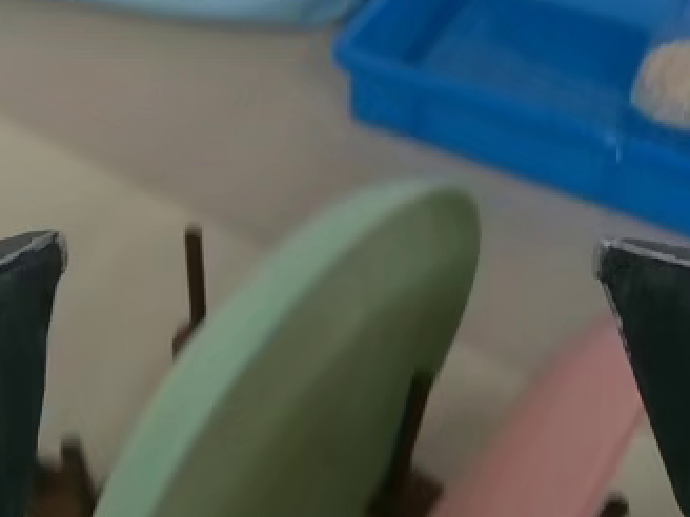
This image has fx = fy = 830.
[INFO] the spot at pixel column 167, row 1 depth from viewpoint: 544 mm
[INFO] the spot at pixel column 390, row 398 z-depth: 273 mm
[INFO] distance the spot at pixel column 167, row 1 to the spot at pixel column 390, row 398: 374 mm
[INFO] less depth (the spot at pixel column 476, row 30 vs the spot at pixel column 64, row 190): the spot at pixel column 64, row 190
[INFO] estimated depth of the spot at pixel column 38, row 406: 88 mm
[INFO] the spot at pixel column 657, row 137–the spot at pixel column 476, row 30 distance: 148 mm
[INFO] the spot at pixel column 381, row 125 range from camera: 508 mm
